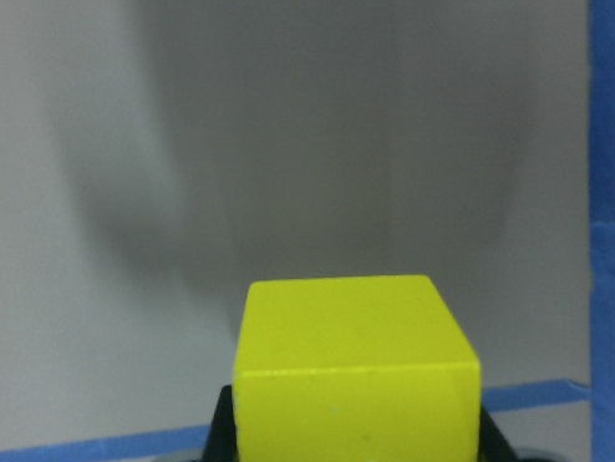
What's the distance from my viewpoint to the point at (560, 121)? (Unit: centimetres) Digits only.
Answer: 17.8
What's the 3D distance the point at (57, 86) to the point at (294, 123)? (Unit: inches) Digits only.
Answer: 2.8
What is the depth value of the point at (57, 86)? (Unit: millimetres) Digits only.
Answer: 171
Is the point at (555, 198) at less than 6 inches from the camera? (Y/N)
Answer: N
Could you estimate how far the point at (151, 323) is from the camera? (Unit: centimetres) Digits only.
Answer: 19.4
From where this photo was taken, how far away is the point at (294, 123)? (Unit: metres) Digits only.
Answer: 0.176
